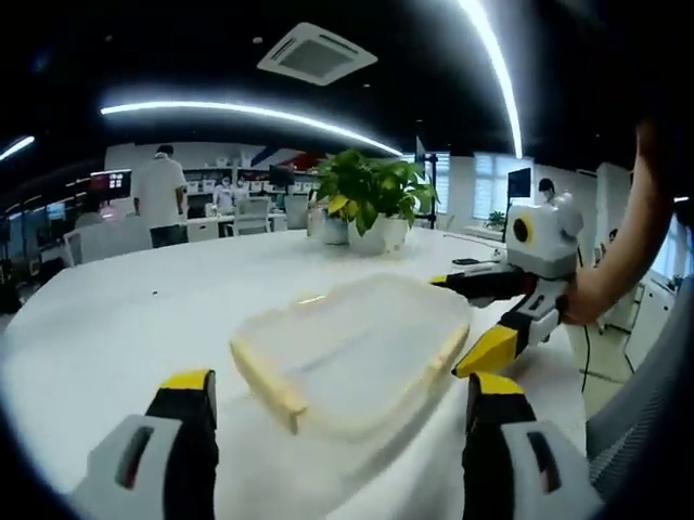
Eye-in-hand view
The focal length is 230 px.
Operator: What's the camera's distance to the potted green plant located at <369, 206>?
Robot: about 60.5 cm
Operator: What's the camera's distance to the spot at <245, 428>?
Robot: about 12.2 cm
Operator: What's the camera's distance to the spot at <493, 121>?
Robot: about 280.4 cm
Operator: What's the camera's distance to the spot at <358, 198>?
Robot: about 59.7 cm
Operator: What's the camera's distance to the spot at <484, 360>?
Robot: about 11.3 cm
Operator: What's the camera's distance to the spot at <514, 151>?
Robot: about 356.9 cm
